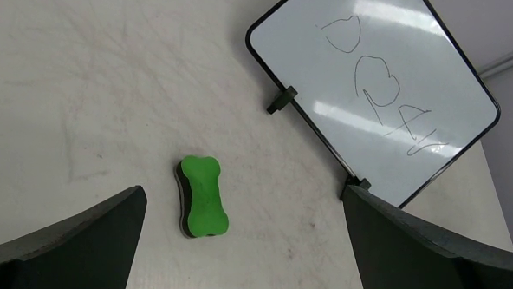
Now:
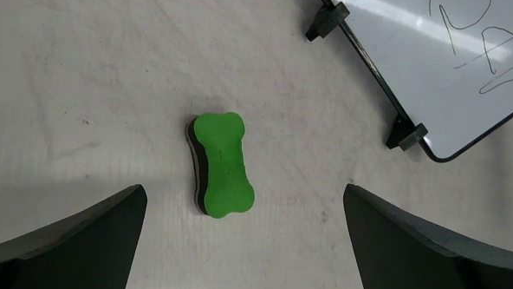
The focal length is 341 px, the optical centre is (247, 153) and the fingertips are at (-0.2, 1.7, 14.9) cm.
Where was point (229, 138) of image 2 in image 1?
[208, 175]
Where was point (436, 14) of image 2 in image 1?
[362, 95]
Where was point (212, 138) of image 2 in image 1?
[195, 173]
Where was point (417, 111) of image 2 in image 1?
[360, 168]
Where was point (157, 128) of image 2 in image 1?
[152, 166]
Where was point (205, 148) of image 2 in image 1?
[189, 180]
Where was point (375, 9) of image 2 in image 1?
[316, 91]
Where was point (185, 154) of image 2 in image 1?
[173, 188]
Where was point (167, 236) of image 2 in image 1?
[156, 252]
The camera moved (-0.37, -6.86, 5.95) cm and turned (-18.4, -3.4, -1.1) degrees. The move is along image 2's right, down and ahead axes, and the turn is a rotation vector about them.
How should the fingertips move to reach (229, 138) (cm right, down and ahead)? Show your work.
Same point in image 1: (208, 175)
Lens distortion: small
Corrected for the turn = (208, 175) rotated by (18.4, 3.4, 1.1) degrees = (228, 63)
Shift in y = 63 - 138 = -75 px
Pixels from centre = 63 - 153 = -90 px
Depth = (focal length * move down - pixels from centre * move ahead) / shift = (341 * (-6.86) - (-90) * 5.95) / (-75) = (-2339.26 - (-535.5)) / (-75) = -1803.76 / (-75) = 24.1 cm
Right of the camera = (x - centre x) * depth / focal length = (229 - 247) * 24.1 / 341 = -1.3 cm
Down from the camera = (y - centre y) * depth / focal length = (138 - 153) * 24.1 / 341 = -1.1 cm
From the fingertips = (right, down, depth) - fingertips = (-1.3, -1.1, 24.1) - (-0.2, 1.7, 14.9) = (-1.1, -2.8, 9.2) cm
Between the fingers? no
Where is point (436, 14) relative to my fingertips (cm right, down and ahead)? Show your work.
Same point in image 1: (362, 95)
Lens distortion: small
Corrected for the turn = (362, 95) rotated by (18.4, 3.4, 1.1) degrees = (403, -29)
Shift in y = -29 - 14 = -43 px
Pixels from centre = -29 - 153 = -182 px
Depth = (focal length * move down - pixels from centre * move ahead) / shift = (341 * (-6.86) - (-182) * 5.95) / (-43) = (-2339.26 - (-1082.9)) / (-43) = -1256.36 / (-43) = 29.2 cm
Right of the camera ≈ 16.4 cm
Down from the camera ≈ -12.1 cm
From the fingertips = (right, down, depth) - fingertips = (16.4, -12.1, 29.2) - (-0.2, 1.7, 14.9) = (16.6, -13.8, 14.3) cm
Between the fingers? no
